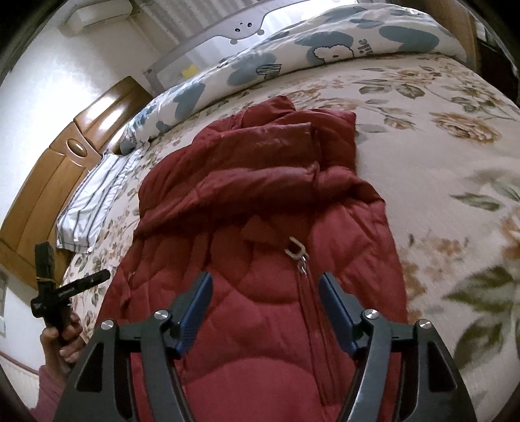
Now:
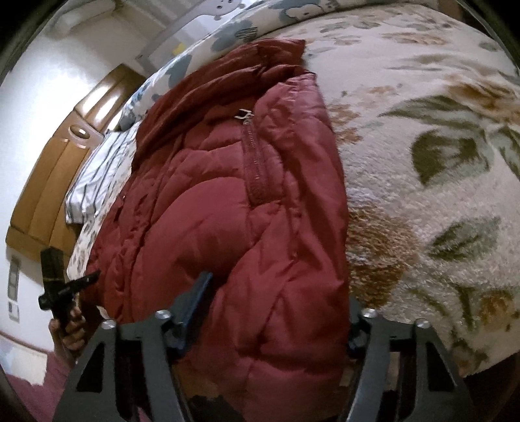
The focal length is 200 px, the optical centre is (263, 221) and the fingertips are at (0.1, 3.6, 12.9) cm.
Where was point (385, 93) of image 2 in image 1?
[452, 256]
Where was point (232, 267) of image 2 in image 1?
out of view
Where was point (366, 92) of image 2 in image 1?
[434, 246]
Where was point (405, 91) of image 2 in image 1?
[469, 255]
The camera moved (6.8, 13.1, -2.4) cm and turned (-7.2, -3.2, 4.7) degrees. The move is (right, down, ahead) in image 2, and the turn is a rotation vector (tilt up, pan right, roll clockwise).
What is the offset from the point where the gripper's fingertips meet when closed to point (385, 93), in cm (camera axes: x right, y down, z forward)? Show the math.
In image 1: (452, 256)
Lens distortion: too large to triangulate
Estimated depth ≈ 14.1 cm
Right of the camera ≈ 12.3 cm
Down from the camera ≈ -12.9 cm
Offset = (right, down, depth) - fingertips = (12.3, -12.9, 14.1) - (0.1, 3.6, 12.9) = (12.2, -16.5, 1.2) cm
If I closed now, would that point be between the fingertips? no
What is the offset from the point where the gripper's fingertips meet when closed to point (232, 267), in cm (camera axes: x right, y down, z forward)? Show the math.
In image 1: out of view, so can't triangulate
Estimated depth ≈ 11.2 cm
Right of the camera = (x - centre x) * depth / focal length = (232 - 263) * 11.2 / 200 = -1.7 cm
Down from the camera = (y - centre y) * depth / focal length = (267 - 221) * 11.2 / 200 = 2.6 cm
Offset = (right, down, depth) - fingertips = (-1.7, 2.6, 11.2) - (0.1, 3.6, 12.9) = (-1.8, -1.0, -1.7) cm
If I closed now, would that point be between the fingertips? maybe
